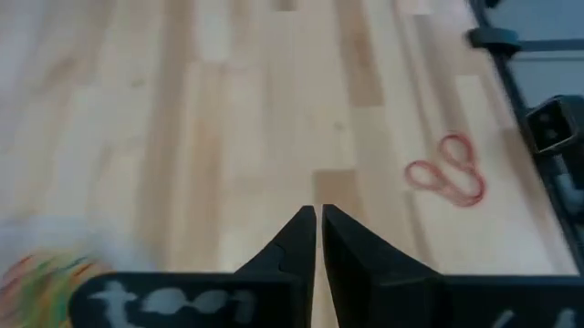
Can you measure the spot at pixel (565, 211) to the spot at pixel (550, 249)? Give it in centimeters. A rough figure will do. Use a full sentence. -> A string stretched from the spot at pixel (565, 211) to the spot at pixel (550, 249) would measure 4 cm.
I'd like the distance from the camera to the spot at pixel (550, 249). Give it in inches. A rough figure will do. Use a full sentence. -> The z-distance from the camera to the spot at pixel (550, 249) is 11 in.
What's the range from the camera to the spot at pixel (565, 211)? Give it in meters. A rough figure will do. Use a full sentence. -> Measured from the camera, the spot at pixel (565, 211) is 0.29 m away.
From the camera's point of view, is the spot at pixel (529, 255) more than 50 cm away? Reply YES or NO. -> NO
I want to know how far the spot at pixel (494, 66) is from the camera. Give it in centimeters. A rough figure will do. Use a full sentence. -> Relative to the camera, the spot at pixel (494, 66) sits at a depth of 36 cm.
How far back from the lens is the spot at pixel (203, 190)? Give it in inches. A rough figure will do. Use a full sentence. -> The camera is separated from the spot at pixel (203, 190) by 11 in.
